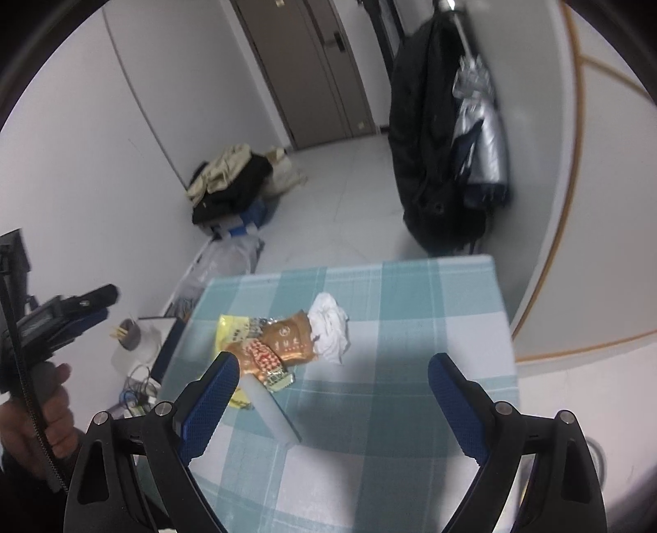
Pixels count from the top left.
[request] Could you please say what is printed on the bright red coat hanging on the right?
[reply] The hanging coat is black, not red.
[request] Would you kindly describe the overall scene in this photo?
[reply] A table with a checked cloth stands in a white-walled room, with some food packets and a crumpled white item on it. Dark clothing hangs on the right, and a pile of belongings sits on the floor by the left wall. Two gripper jaws reach in from the bottom, and a hand holds a black device on the left.
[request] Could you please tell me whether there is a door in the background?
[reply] Yes, there is.
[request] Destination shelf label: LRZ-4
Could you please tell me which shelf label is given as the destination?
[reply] LRZ-4
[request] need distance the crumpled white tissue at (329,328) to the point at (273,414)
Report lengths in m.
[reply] 0.108
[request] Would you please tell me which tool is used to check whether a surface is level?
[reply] A spirit level.
